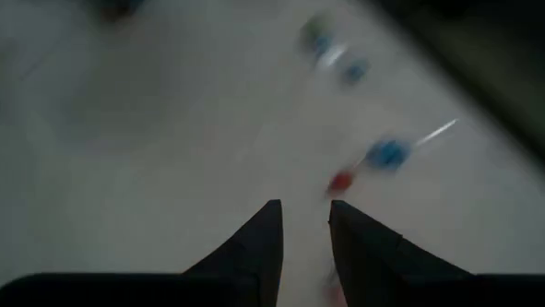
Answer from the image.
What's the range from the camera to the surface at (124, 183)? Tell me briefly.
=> Maybe 27.2 centimeters.
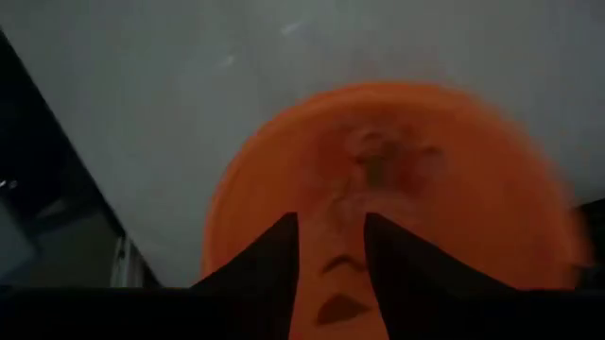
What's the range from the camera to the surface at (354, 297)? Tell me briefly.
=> Maybe 20.0 centimeters.
